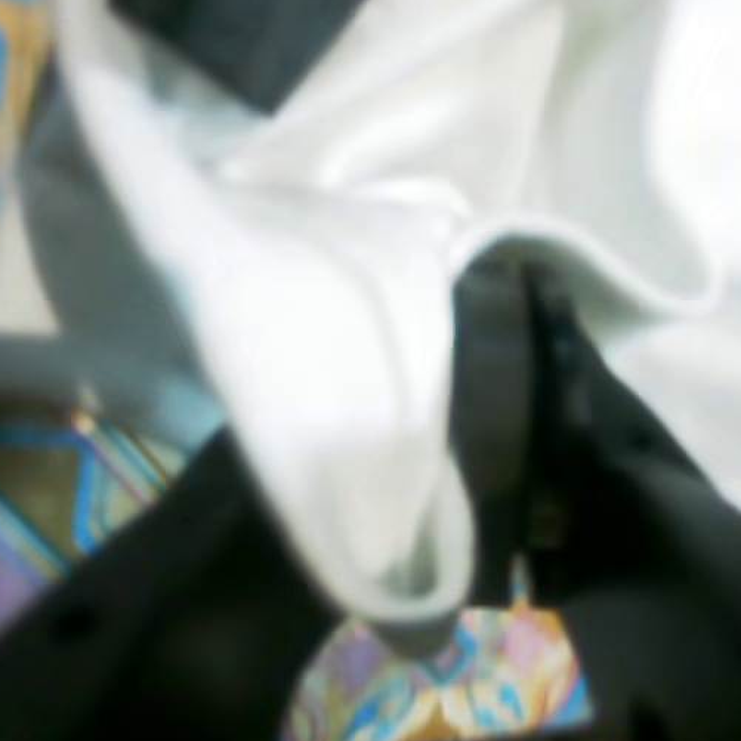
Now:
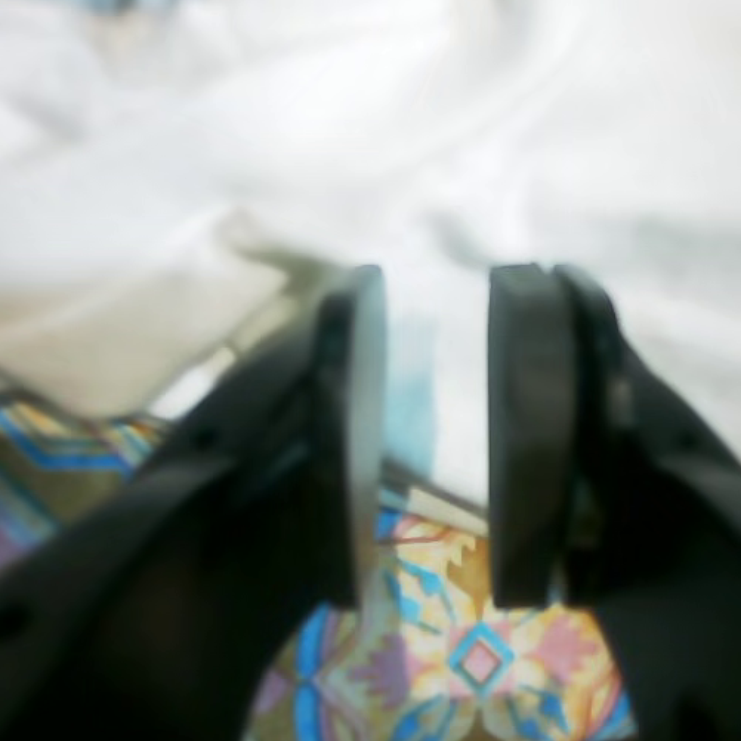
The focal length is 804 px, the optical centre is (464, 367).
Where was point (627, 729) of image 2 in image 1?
[583, 721]
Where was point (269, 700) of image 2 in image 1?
hidden
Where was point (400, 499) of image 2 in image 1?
hidden
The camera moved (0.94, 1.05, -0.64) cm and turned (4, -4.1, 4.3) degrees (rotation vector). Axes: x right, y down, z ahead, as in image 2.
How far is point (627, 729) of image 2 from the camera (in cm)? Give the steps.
Match in image 1: (583, 721)
Lens distortion: small
With the camera's turn undone = (583, 721) rotated by (-4, 4.1, -4.3) degrees = (677, 783)
Shift in y = 783 − 729 = 54 px
Pixels from centre = 783 − 367 = 416 px
Depth = (focal length × move down − pixels from centre × move ahead) ÷ shift = (804 × 1.05 − 416 × (-0.64)) ÷ 54 = (844.2 − (-266.24)) ÷ 54 = 1110.44 ÷ 54 = 20.6 cm
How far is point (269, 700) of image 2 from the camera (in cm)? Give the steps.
Match in image 1: hidden, so can't triangulate
Depth ≈ 17.2 cm
